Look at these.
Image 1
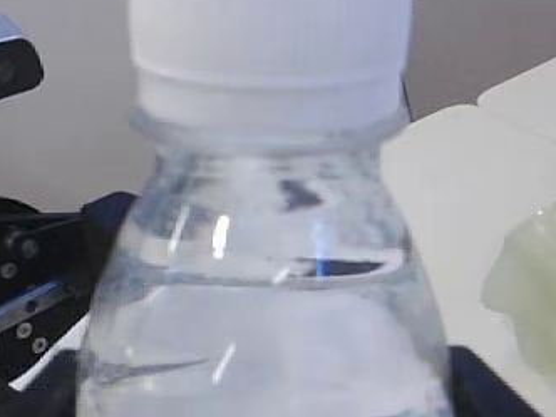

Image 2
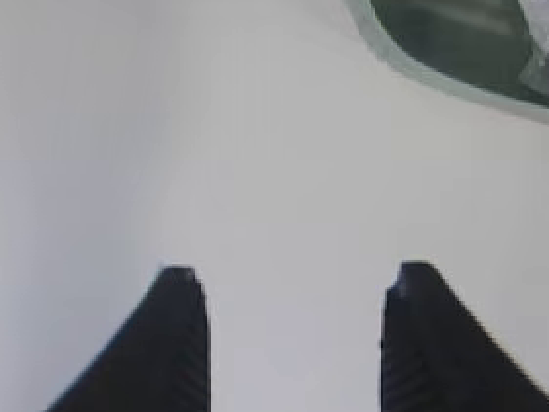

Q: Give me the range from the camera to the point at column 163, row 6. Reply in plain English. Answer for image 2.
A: 368 millimetres.
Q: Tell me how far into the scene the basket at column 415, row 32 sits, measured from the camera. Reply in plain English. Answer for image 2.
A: 372 millimetres, roughly.
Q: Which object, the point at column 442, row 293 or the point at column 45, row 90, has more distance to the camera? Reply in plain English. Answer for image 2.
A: My answer is the point at column 45, row 90.
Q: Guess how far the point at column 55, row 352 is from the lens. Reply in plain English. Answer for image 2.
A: It's about 372 millimetres away.
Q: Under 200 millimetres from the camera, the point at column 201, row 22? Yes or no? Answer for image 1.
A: Yes
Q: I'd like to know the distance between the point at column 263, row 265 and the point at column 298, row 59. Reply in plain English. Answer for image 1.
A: approx 23 millimetres
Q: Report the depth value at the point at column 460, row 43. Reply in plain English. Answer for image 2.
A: Looks like 373 millimetres.
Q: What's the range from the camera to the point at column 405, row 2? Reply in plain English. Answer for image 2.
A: I'd say 372 millimetres.
